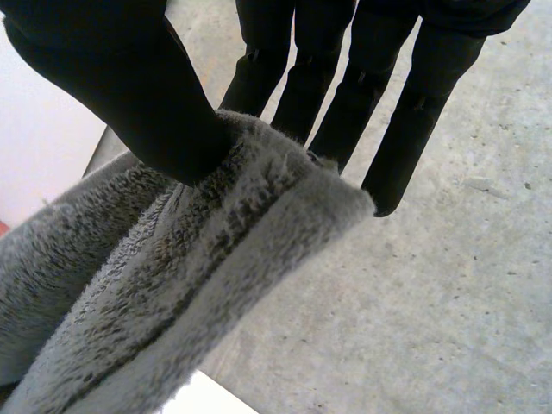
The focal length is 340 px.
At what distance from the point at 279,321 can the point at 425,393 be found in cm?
28.4

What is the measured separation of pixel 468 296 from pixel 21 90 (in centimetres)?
106.3

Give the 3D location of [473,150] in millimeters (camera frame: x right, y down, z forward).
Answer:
(363, -97, 609)

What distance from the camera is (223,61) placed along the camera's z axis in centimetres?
82.9

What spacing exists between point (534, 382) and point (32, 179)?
112.8 centimetres

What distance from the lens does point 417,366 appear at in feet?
1.930

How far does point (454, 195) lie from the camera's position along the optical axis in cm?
60.9

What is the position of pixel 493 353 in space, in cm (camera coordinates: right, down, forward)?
(36.3, 24.5, 55.3)

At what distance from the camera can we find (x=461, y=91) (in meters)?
0.631

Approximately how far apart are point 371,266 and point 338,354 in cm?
17.8

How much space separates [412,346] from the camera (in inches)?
23.46

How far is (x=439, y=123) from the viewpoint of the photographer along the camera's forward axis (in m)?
0.637

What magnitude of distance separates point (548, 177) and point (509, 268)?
16.7 cm

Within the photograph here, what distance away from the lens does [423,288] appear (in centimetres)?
60.4

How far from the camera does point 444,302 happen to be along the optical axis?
23.21 inches

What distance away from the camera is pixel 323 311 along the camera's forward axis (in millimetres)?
656

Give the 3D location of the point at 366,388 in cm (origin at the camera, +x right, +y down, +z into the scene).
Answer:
(17.0, 33.4, 61.0)

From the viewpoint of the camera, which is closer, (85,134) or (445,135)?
(445,135)

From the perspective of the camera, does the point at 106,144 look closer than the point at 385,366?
No

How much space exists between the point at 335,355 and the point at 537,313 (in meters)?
0.339
